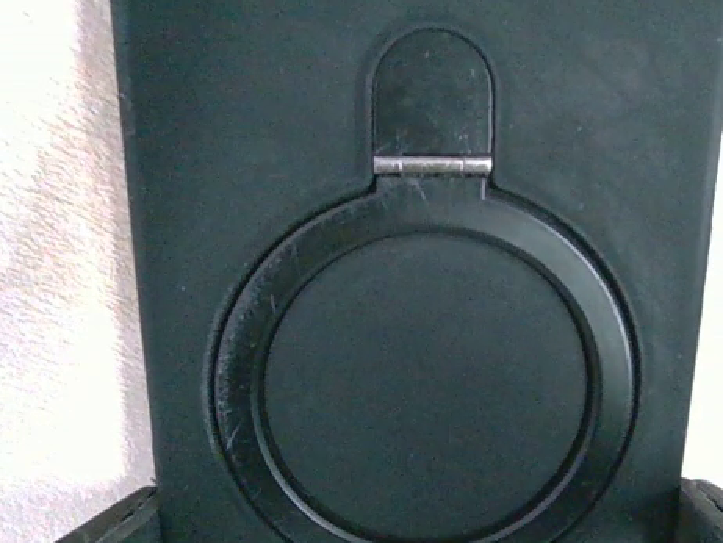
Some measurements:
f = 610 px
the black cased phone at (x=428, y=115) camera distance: 0.075 m.
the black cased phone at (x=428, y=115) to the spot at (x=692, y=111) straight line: 0.033 m.
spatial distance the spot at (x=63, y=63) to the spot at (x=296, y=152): 0.036 m.
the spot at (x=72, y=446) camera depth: 0.097 m.
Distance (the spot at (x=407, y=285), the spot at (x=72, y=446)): 0.059 m.
